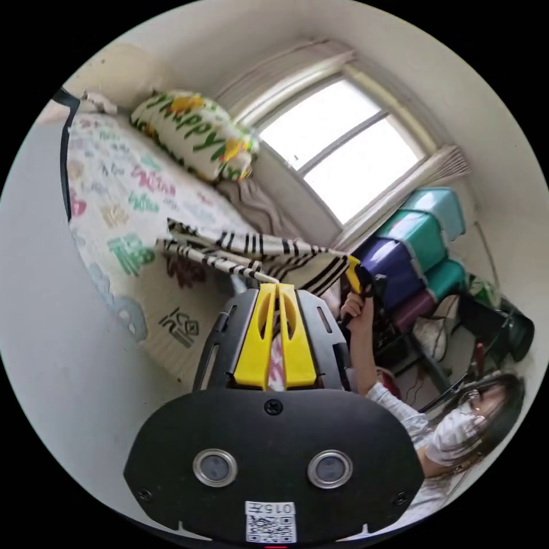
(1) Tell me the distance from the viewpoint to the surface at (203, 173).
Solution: Approx. 91.6 cm
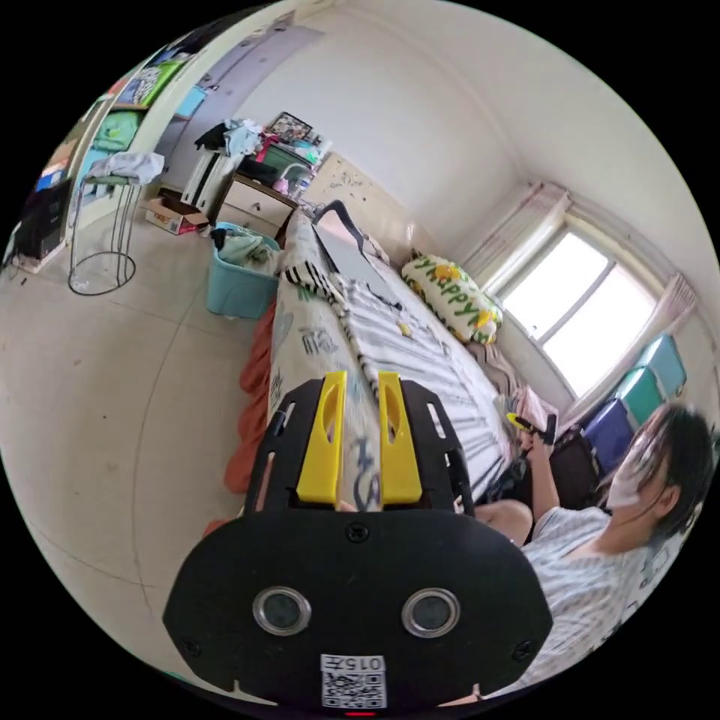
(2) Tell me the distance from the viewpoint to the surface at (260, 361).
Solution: Approx. 54.0 cm
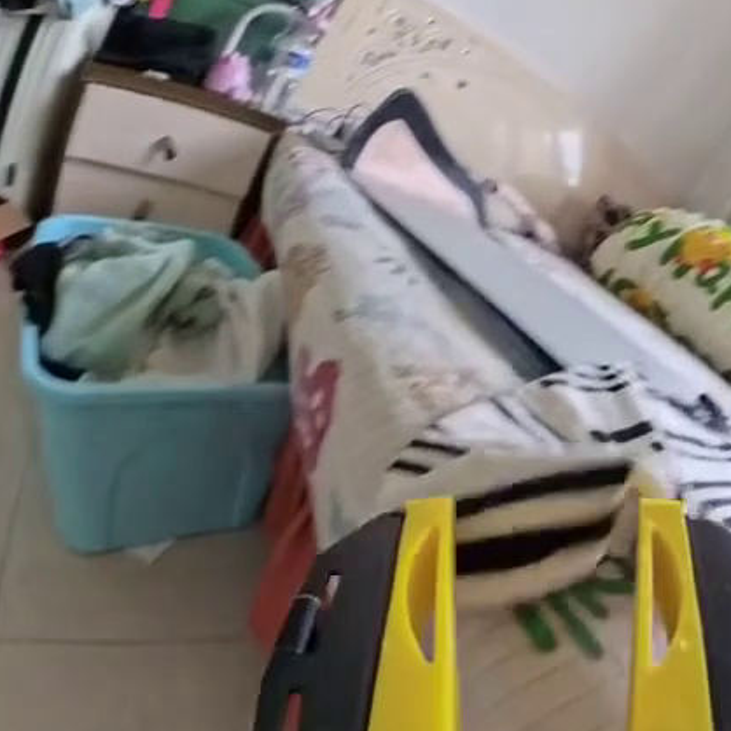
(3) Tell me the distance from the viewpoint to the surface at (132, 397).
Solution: Approx. 52.3 cm
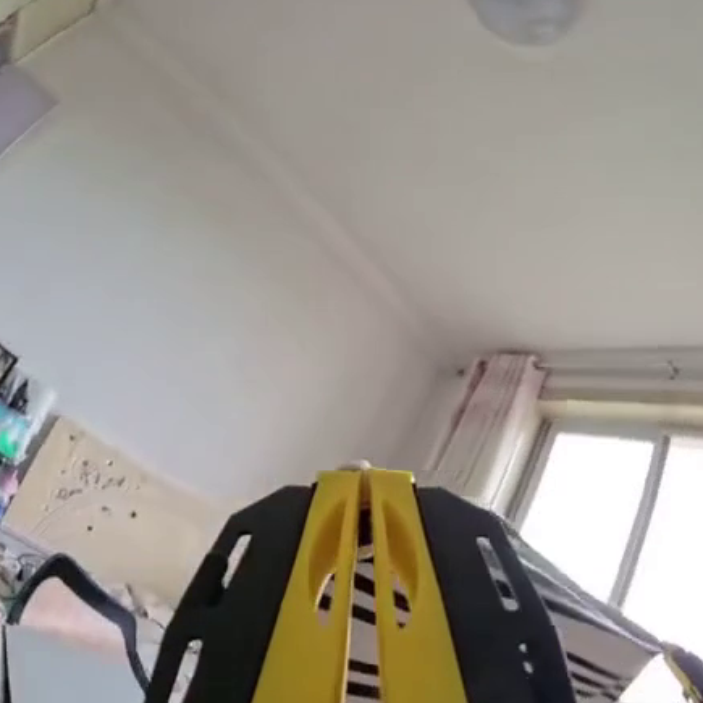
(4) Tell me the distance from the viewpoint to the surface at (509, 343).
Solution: Approx. 307.2 cm
